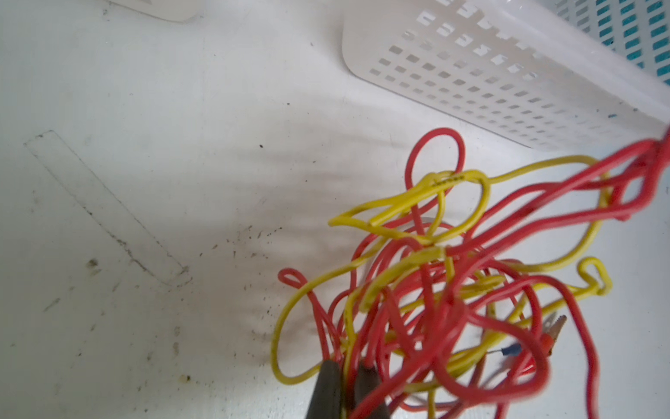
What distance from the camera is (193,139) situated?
0.514ft

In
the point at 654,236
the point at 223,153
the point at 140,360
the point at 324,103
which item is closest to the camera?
the point at 140,360

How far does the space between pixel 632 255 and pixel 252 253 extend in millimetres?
340

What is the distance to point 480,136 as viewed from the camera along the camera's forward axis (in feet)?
0.735

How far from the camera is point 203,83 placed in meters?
0.164

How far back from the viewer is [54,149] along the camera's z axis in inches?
5.42

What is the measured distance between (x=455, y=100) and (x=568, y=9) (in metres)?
0.179

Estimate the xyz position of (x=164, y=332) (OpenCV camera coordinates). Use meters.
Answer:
(-0.078, 0.053, 0.136)

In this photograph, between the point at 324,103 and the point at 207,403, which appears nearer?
the point at 207,403

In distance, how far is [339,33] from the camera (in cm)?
19.9

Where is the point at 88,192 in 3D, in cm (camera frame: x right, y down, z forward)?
(-11.3, -0.7, 13.8)

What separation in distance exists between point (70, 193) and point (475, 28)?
0.192m

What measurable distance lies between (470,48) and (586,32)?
0.633ft

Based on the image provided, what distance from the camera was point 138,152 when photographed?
148 millimetres

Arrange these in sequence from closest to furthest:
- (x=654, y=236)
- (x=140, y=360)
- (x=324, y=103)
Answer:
1. (x=140, y=360)
2. (x=324, y=103)
3. (x=654, y=236)

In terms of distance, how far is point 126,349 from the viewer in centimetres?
13.1

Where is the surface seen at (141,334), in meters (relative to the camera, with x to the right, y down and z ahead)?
(-0.087, 0.052, 0.133)

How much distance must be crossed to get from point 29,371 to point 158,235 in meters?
0.065

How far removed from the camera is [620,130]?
0.564 ft

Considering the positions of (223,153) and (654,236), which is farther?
(654,236)

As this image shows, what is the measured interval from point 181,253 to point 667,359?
0.402 meters

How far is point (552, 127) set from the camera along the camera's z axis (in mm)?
191

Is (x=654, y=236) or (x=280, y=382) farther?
(x=654, y=236)
